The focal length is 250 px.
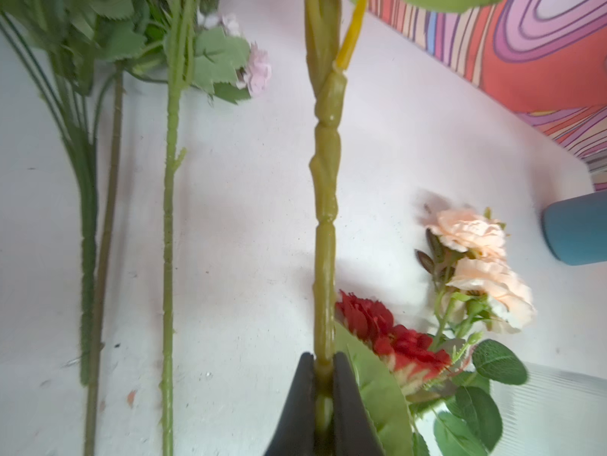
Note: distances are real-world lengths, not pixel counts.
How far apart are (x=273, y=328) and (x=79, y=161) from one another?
14.8 cm

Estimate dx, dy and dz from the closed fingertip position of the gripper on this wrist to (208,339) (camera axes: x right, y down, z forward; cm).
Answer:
(-6.7, 1.8, 7.6)

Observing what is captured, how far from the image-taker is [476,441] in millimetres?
167

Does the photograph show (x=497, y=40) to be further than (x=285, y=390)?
Yes

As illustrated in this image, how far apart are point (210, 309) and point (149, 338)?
3.6 centimetres

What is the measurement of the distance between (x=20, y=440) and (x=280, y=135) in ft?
0.74

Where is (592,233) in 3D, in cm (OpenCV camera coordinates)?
(41.0, 0.7, 33.1)

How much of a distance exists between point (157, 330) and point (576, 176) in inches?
30.72

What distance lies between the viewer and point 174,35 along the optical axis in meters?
0.17

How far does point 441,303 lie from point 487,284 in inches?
1.82

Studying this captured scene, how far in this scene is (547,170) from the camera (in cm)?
44.9

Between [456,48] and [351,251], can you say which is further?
[456,48]

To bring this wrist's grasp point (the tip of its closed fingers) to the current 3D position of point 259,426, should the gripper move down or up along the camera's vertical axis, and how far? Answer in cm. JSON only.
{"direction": "down", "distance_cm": 7.2}

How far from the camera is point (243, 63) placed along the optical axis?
0.20 m

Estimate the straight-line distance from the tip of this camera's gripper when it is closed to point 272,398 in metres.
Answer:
0.10

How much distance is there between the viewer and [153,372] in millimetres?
156

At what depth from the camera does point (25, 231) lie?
149 mm

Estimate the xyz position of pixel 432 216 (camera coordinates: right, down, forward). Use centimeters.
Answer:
(15.1, -1.3, 28.6)

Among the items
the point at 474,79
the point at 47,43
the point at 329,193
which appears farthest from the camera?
the point at 474,79

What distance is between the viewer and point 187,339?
167 millimetres

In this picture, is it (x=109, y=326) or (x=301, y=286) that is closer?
(x=109, y=326)

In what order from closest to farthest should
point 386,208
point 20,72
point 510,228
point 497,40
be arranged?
point 20,72, point 386,208, point 510,228, point 497,40

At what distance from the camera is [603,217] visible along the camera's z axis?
32.1 centimetres

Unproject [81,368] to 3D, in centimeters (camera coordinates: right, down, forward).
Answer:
(-11.6, 6.9, 14.4)

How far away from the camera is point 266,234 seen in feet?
0.66

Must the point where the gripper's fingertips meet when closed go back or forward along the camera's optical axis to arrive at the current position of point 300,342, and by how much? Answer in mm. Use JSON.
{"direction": "forward", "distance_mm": 99}

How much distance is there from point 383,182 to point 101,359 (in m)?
0.26
